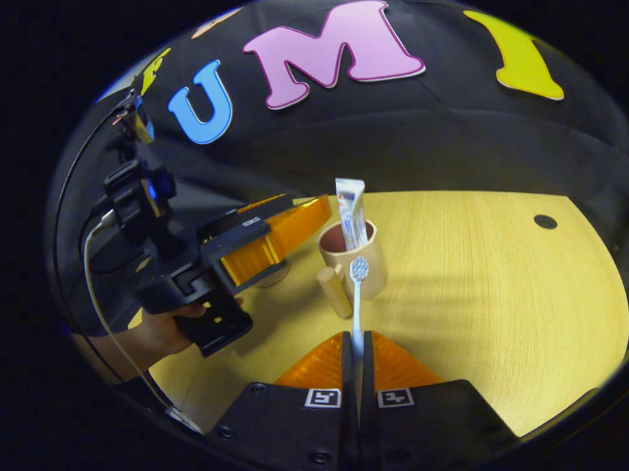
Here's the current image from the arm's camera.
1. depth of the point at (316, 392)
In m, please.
It's about 0.063 metres away.
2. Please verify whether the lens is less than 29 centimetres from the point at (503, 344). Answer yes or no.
Yes.
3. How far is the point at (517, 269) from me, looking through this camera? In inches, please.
Close to 7.6 inches.
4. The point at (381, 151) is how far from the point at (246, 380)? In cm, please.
I get 55.5 centimetres.
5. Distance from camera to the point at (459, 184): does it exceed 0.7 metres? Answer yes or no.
No.
